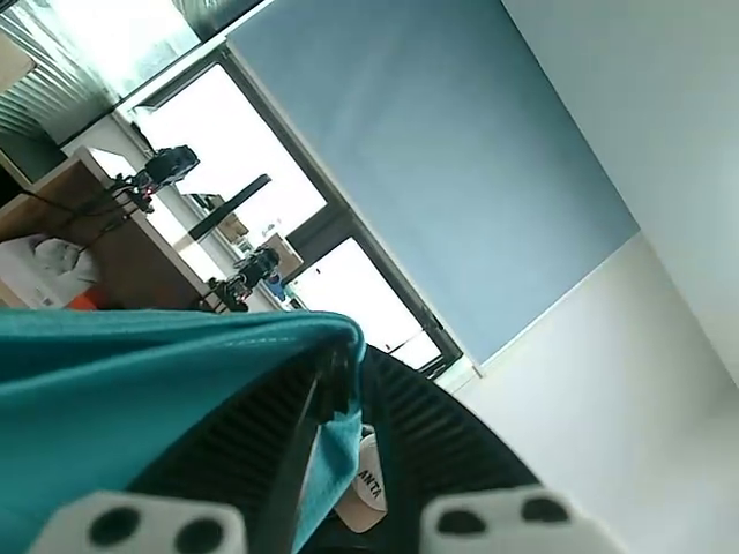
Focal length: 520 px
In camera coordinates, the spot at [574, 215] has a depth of 2.82 m.
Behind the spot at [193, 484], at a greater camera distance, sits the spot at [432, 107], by 2.51 m.
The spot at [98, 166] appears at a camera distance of 1.56 m.
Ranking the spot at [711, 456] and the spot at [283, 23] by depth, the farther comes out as the spot at [711, 456].
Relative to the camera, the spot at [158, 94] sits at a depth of 2.55 m.
